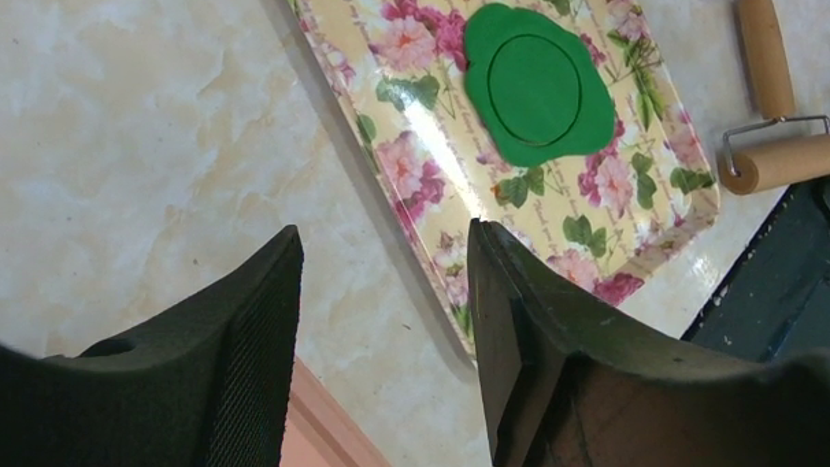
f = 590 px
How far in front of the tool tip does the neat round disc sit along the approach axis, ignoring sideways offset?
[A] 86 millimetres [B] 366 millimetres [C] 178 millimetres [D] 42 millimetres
C
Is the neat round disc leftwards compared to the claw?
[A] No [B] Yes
A
